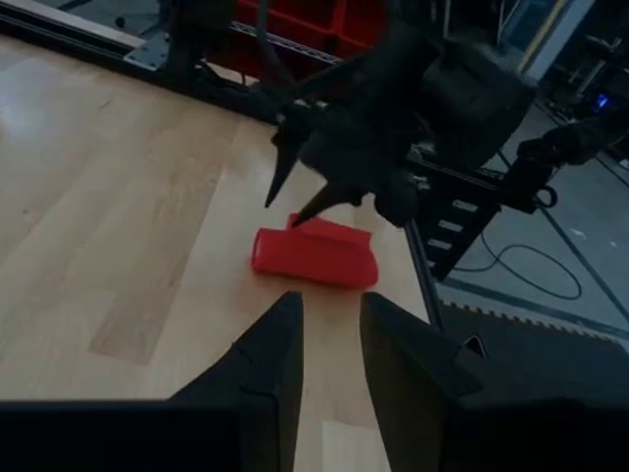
(1) Between the point at (311, 241) and the point at (577, 266), which is further from where the shot was taken?
Solution: the point at (577, 266)
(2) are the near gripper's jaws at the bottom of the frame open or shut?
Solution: Open
(3) Which one's further back, the point at (611, 314) or the point at (76, 92)?
Solution: the point at (611, 314)
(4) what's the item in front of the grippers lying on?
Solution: It's lying on a light wooden tabletop.
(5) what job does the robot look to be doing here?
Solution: Folding or rolling a red item
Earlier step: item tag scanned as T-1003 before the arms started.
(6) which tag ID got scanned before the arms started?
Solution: The scanned tag was T-1003.
(7) Which is nearest the camera out of the point at (359, 386) and the spot at (315, 255)?
Solution: the point at (359, 386)
